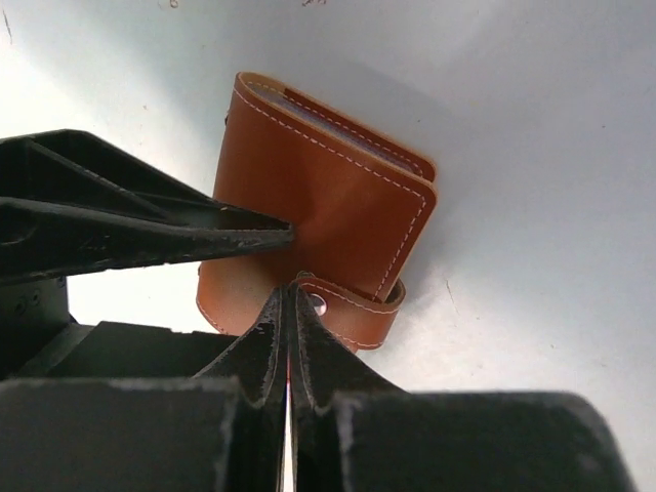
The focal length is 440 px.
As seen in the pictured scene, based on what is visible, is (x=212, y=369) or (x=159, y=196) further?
(x=159, y=196)

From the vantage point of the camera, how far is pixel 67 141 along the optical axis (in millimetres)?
133

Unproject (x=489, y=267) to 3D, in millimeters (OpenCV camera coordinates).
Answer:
(51, 7, 144)

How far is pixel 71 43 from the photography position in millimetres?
190

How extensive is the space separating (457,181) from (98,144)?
0.113m

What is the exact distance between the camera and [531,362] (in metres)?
0.151

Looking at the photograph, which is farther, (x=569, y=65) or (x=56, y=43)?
(x=56, y=43)

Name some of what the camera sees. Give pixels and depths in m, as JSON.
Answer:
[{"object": "card holder", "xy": [317, 195], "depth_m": 0.138}]

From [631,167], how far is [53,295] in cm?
17.9

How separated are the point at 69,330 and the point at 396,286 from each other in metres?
0.120

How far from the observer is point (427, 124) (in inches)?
5.24

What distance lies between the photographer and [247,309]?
0.177m

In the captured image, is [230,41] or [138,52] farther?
[138,52]

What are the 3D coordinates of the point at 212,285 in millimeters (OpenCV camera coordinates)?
(-48, 16, 182)

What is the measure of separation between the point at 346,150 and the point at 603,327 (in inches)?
3.60

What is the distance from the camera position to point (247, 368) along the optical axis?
80 mm

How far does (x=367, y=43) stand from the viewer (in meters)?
0.131

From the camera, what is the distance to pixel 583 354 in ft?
0.464
